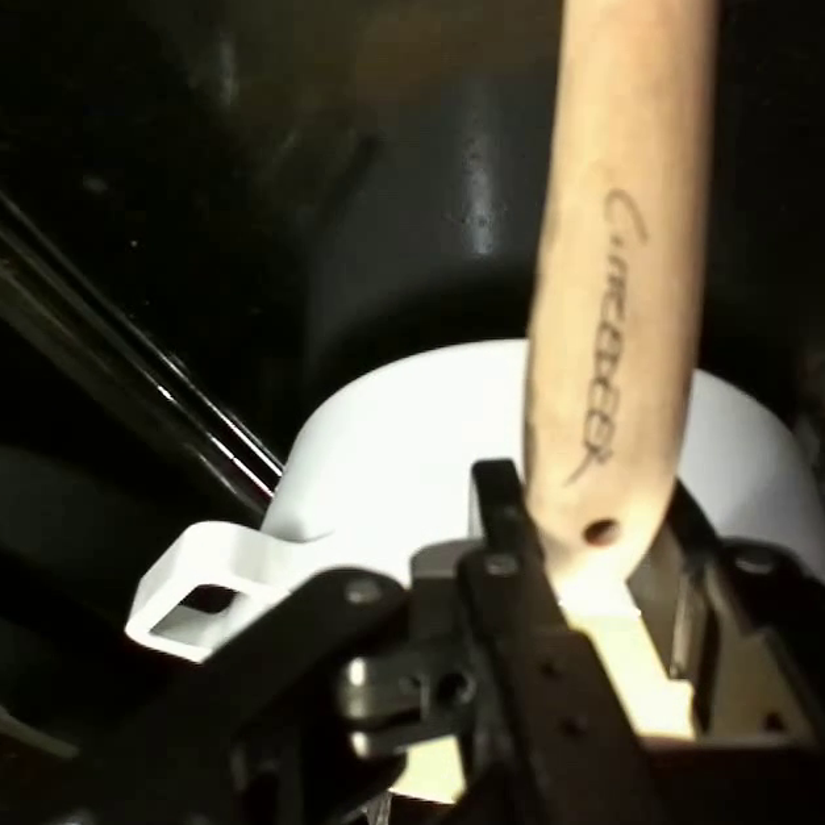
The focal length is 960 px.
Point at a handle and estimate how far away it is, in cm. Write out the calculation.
Pixel: (617, 298)
Edge pixels: (539, 267), (700, 280)
Size in pixels = sqrt((700 - 539)^2 + (280 - 267)^2) = 162 px
Physical size: about 2.4 cm
Depth = focal length * physical size / size in pixels = 960 * 2.4 / 162 = 14.2 cm
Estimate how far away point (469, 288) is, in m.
0.342
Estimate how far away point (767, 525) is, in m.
0.304
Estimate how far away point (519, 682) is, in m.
0.096
